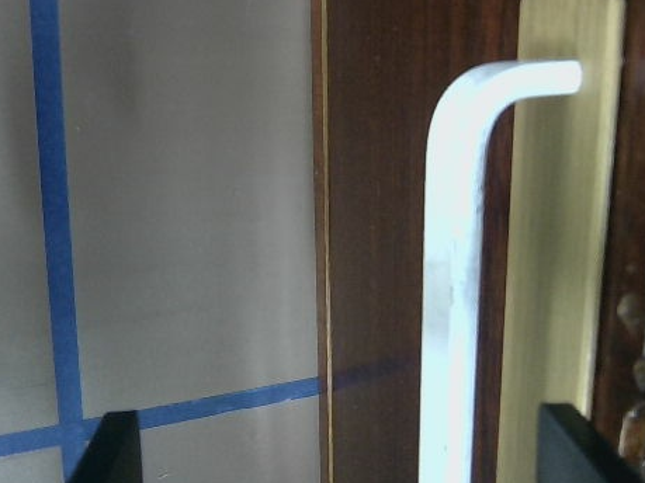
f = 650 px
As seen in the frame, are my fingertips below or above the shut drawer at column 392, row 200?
below
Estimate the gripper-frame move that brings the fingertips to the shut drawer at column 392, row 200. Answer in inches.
right 1.1 in, then up 1.7 in, then forward 3.3 in
